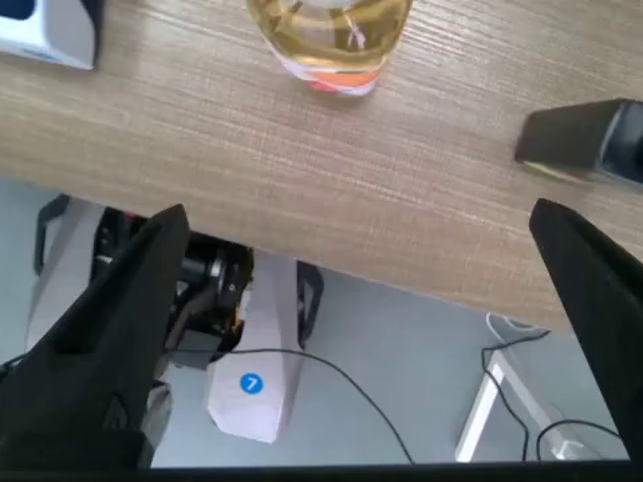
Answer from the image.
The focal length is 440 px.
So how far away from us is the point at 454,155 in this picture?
Approximately 273 mm.
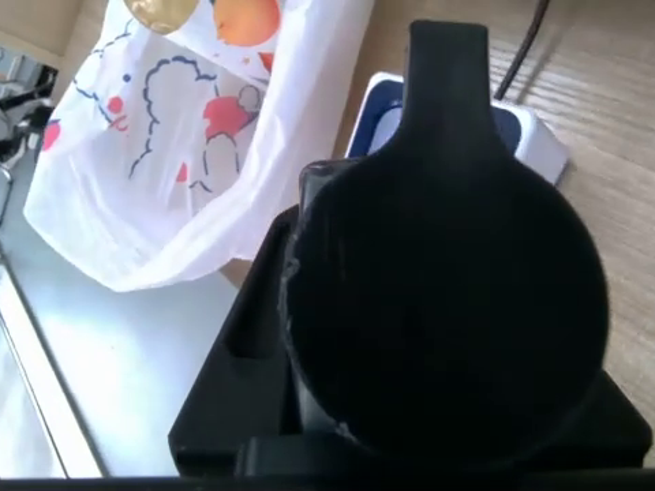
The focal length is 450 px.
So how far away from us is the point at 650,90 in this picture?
Approximately 200 mm.
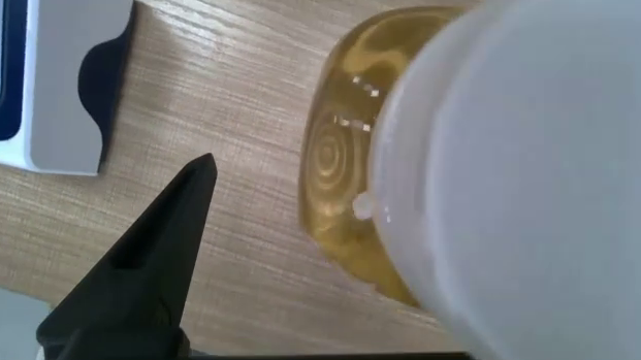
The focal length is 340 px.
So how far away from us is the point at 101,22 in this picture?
Approximately 166 mm.
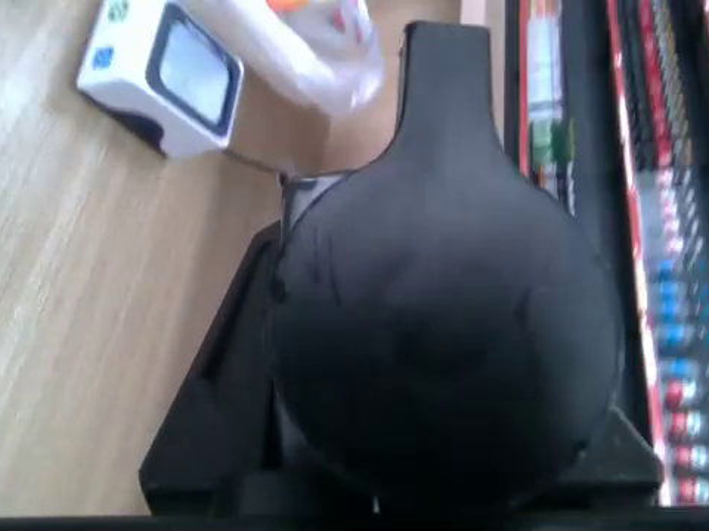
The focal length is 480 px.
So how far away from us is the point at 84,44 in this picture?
Approximately 333 mm.
